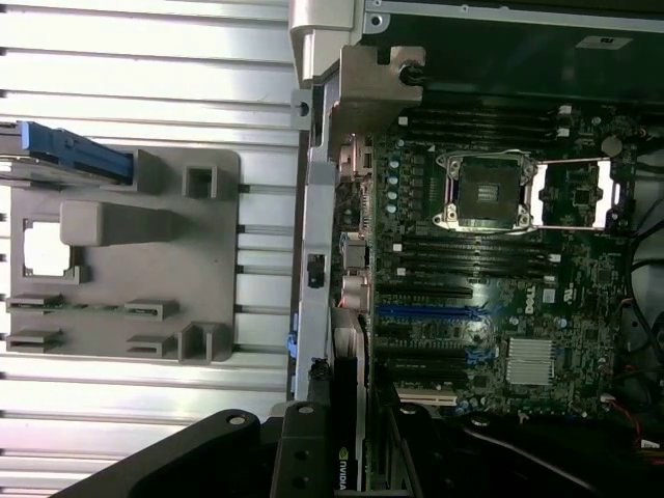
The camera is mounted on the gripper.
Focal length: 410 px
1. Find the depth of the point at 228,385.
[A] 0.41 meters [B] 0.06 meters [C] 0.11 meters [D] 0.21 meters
A
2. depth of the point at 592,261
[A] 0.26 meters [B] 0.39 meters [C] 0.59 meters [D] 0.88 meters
B
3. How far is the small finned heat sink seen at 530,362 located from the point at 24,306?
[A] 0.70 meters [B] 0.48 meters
B
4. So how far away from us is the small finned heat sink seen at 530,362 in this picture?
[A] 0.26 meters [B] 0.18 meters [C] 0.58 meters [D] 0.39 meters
D
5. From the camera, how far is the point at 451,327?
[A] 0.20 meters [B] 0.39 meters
B
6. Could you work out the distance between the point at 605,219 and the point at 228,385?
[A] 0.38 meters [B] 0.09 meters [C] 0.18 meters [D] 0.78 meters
A
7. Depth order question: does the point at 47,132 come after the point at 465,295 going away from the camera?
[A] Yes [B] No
B
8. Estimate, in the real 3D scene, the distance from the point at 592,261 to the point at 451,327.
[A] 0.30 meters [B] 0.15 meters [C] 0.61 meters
B
